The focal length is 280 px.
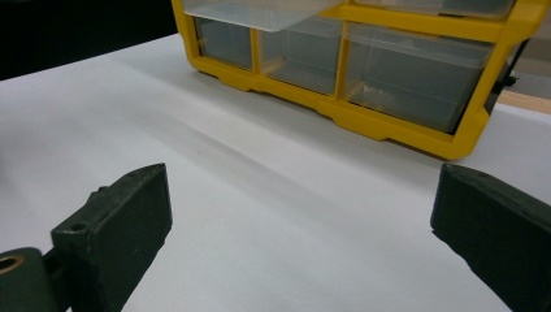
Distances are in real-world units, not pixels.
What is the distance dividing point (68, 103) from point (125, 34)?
35.20 inches

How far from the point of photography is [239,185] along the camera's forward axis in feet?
0.805

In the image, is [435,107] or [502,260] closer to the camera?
[502,260]

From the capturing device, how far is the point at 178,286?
176 millimetres

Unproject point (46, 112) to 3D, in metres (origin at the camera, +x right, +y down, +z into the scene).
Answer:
(-0.293, -0.057, 0.359)

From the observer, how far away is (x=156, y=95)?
385mm

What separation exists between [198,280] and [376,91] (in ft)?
0.757

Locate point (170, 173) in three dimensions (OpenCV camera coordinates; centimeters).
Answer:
(-9.6, 1.6, 26.1)

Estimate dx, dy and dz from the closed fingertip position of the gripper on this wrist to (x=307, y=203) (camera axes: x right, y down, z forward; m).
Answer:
(0.017, 0.029, 0.114)

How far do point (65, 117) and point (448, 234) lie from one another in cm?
41.2

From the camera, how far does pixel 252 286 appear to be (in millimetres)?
175

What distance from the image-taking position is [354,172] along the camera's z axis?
0.253 meters

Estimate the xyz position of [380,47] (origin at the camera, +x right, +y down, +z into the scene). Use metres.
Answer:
(0.091, -0.094, 0.241)

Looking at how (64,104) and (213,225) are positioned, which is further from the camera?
(64,104)

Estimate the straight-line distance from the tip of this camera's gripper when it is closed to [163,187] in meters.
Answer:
0.050

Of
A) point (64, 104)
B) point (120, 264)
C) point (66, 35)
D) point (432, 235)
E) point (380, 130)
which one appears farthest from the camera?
point (66, 35)

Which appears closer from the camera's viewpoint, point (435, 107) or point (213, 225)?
point (213, 225)

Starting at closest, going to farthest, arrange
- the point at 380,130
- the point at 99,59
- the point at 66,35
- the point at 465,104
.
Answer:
the point at 465,104 → the point at 380,130 → the point at 99,59 → the point at 66,35

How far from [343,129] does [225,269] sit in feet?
0.635

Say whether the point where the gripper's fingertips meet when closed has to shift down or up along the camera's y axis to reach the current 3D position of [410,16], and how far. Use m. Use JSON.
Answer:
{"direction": "up", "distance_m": 0.119}

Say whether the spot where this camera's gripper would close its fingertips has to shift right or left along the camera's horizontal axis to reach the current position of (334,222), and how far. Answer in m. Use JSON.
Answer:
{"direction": "right", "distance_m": 0.036}

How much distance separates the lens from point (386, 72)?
10.37 inches

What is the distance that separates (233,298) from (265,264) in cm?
2.9

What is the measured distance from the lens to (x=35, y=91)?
1.336 ft

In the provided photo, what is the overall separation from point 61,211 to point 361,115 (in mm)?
282

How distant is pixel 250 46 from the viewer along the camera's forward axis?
354mm

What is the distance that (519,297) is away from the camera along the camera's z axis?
0.068 m
